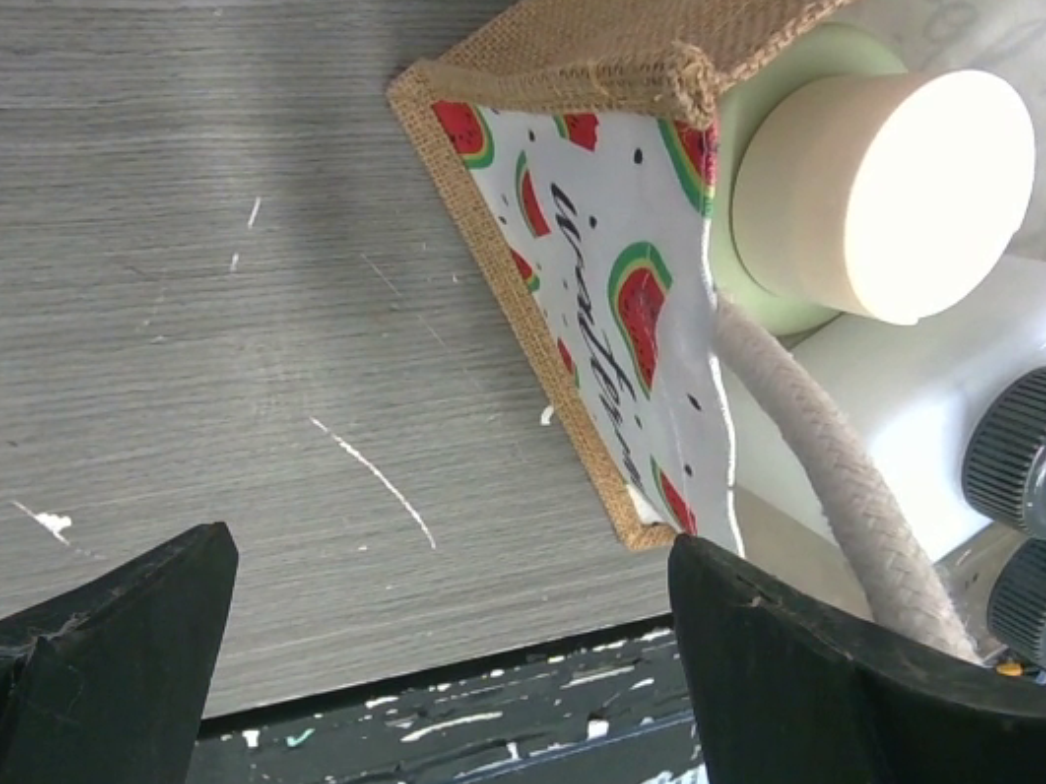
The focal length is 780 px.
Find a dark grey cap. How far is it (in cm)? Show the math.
Position in the image: (1027, 459)
Opposite edges: (1026, 375), (1026, 532)
Span in pixels = 532 - 375 = 157 px
Actual span ≈ 3.3 cm
Distance from the camera = focal length * actual span / span in pixels = 780 * 3.3 / 157 = 16.4 cm
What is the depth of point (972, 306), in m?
0.17
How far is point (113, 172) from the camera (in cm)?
23.4
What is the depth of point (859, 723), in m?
0.08
